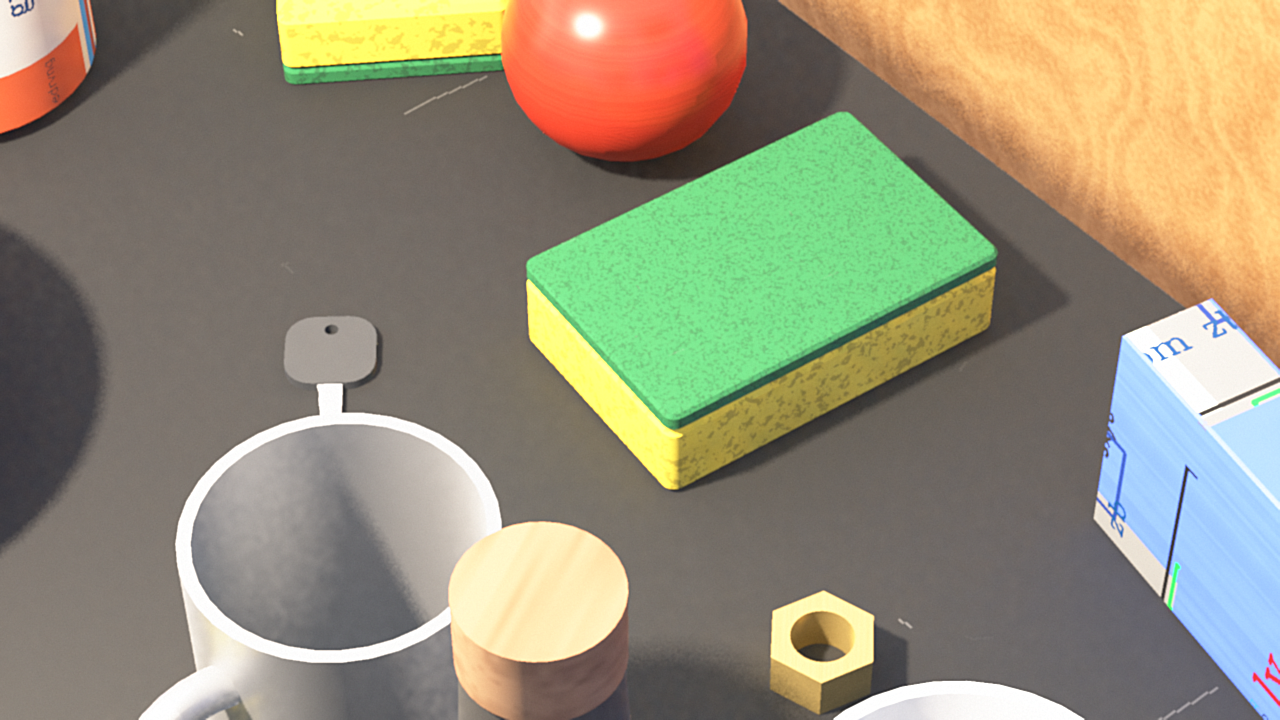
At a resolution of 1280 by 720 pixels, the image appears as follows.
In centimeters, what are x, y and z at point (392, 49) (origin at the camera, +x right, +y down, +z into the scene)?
(-7.6, -9.5, 94.1)

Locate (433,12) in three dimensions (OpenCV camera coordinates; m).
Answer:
(-0.063, -0.105, 0.933)

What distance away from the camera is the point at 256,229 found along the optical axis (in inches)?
35.64

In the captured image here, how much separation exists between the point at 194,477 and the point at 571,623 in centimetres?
34.7

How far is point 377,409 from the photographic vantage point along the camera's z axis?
2.808 feet

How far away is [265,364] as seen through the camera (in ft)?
2.848

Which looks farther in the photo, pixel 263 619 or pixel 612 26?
pixel 612 26

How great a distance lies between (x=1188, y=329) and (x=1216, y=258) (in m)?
0.544

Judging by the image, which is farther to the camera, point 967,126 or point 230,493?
point 967,126

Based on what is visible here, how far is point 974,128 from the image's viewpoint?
1404mm

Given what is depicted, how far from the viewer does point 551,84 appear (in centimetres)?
88.6

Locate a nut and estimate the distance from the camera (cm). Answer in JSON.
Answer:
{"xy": [823, 628], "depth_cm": 79.4}

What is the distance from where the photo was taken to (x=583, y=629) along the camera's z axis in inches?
20.06

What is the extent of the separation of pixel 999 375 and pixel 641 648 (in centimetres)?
13.9

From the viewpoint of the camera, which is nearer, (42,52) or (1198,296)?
(42,52)

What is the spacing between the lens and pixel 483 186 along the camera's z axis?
3.009 feet

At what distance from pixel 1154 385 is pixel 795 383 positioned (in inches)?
4.25

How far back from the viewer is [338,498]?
718 millimetres
